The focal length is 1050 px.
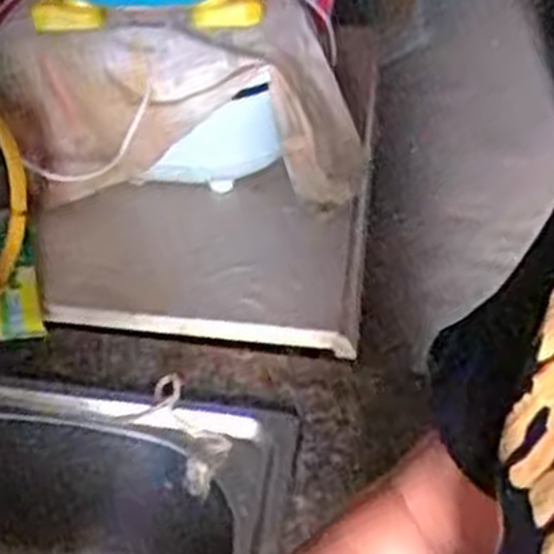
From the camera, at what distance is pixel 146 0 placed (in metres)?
1.029

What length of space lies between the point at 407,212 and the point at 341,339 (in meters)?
1.631

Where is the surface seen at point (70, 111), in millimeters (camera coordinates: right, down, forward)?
(-207, -166, 1039)

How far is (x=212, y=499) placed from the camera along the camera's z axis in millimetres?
856

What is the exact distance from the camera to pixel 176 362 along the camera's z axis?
933mm

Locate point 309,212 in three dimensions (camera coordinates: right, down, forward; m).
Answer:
(0.032, -0.066, 1.091)

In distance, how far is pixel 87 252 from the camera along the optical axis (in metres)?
1.037

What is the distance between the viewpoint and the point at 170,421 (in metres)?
0.874

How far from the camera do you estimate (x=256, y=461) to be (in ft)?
2.776

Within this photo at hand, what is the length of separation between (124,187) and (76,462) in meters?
0.310

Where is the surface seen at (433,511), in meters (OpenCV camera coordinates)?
(0.058, 0.088, 0.408)

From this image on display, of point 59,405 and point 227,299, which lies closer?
point 59,405

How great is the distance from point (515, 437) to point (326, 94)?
0.814 metres

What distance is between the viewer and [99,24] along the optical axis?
104.7cm

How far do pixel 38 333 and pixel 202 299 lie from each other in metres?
0.156

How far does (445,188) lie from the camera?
2.608 m

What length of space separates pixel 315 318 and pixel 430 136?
1856 mm

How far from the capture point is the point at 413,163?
2654mm

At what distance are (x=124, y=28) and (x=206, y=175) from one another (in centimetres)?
17.1
